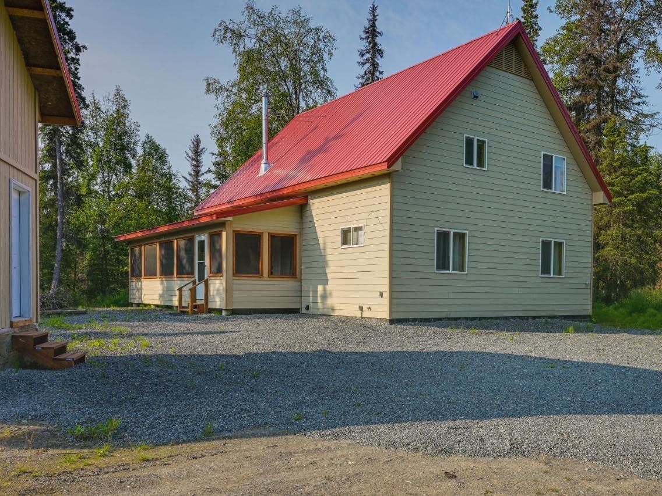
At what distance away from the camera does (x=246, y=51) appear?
30.3 m

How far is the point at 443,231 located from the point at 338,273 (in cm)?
291

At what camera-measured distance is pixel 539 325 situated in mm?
15402

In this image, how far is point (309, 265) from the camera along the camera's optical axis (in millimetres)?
16537

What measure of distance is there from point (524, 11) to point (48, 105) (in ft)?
96.4

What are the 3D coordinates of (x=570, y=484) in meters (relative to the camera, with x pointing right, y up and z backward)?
(1.69, -1.67, -4.15)

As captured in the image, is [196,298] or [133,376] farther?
[196,298]

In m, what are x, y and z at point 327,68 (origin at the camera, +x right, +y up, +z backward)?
(-0.17, 9.53, -31.38)

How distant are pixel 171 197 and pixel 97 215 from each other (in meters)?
4.85

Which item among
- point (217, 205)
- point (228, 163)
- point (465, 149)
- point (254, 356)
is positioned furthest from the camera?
point (228, 163)

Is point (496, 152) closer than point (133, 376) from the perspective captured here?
No

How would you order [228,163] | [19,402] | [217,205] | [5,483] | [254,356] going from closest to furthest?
[5,483] < [19,402] < [254,356] < [217,205] < [228,163]

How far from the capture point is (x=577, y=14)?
30.0 m

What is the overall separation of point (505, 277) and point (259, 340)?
8126mm

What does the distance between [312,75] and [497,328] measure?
813 inches

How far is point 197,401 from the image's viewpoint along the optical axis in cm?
643

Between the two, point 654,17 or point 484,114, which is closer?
point 484,114

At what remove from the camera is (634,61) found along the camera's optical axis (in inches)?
1101

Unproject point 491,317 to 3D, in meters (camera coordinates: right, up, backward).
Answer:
(4.33, -1.88, -15.89)

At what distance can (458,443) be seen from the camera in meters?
5.08

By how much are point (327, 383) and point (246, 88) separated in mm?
25292

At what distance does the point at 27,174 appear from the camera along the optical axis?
8.91 metres

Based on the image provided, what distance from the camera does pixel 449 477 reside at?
13.9ft
